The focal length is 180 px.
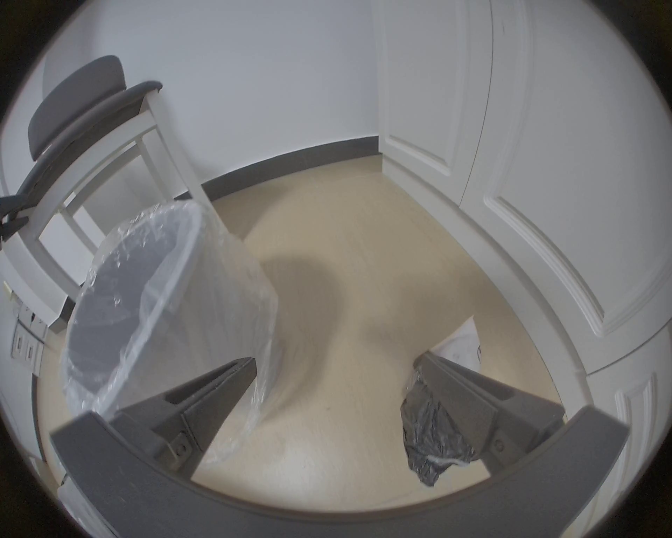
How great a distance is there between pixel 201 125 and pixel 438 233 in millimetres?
887

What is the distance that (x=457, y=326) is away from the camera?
27.2 centimetres

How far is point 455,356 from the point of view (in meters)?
0.18

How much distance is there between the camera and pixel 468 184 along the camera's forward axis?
28.4 cm

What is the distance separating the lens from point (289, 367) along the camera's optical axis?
269 mm

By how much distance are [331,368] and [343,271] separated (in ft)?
0.62

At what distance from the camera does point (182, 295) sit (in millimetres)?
86

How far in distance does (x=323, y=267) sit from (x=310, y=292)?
66mm

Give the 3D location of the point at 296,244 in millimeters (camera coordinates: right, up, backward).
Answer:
(-96, 64, -443)

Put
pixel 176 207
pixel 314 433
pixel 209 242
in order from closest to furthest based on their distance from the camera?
pixel 209 242 → pixel 176 207 → pixel 314 433

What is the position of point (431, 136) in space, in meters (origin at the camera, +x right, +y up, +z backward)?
(0.216, 0.302, -0.320)

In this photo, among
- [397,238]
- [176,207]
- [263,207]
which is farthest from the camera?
[263,207]

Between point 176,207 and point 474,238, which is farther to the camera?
point 474,238

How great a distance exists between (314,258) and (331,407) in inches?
11.62

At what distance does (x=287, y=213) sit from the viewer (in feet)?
1.76

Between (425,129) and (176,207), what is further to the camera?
(425,129)

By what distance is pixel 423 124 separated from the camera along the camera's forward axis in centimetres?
32.5

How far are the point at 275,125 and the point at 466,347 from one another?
85.5 centimetres

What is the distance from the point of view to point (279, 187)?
66.5cm

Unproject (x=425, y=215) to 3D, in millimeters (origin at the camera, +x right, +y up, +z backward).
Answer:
(250, 152, -459)

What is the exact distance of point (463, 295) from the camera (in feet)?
1.00

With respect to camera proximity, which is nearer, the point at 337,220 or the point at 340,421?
the point at 340,421

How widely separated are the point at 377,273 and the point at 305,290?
14.9 cm
